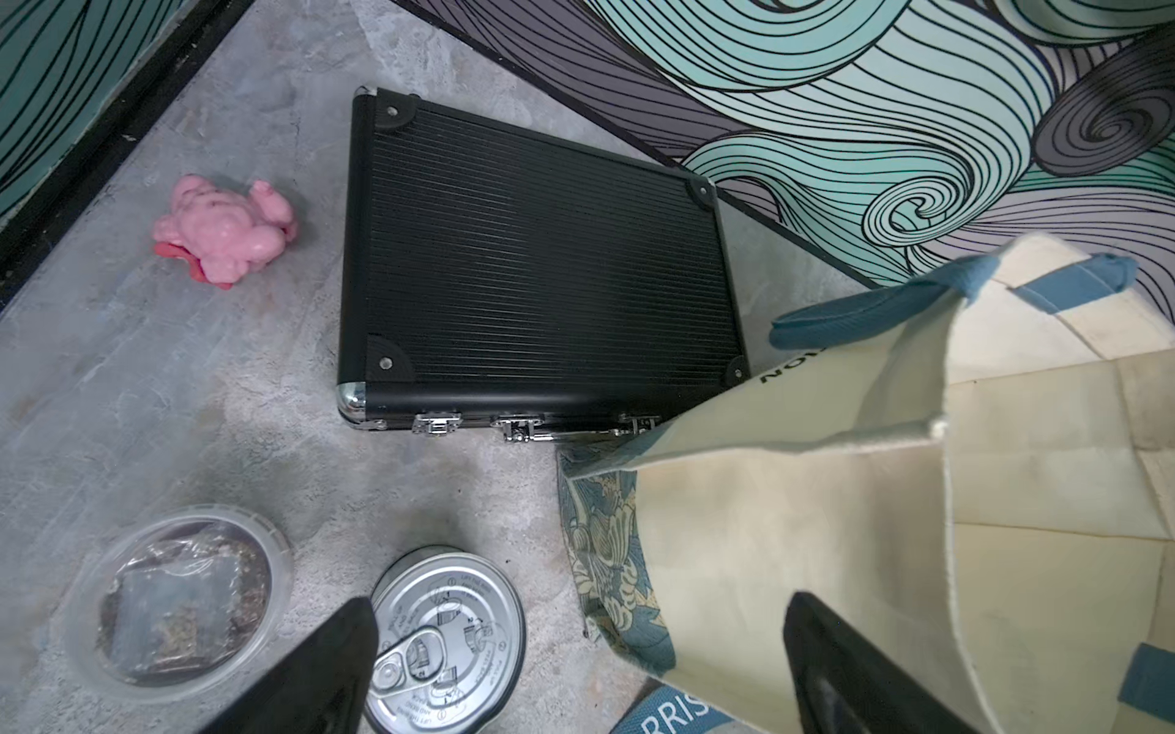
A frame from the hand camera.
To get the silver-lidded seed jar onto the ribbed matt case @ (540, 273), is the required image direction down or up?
Up.

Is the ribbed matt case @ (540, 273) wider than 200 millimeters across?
Yes.

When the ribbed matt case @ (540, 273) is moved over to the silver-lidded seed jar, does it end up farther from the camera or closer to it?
Closer.

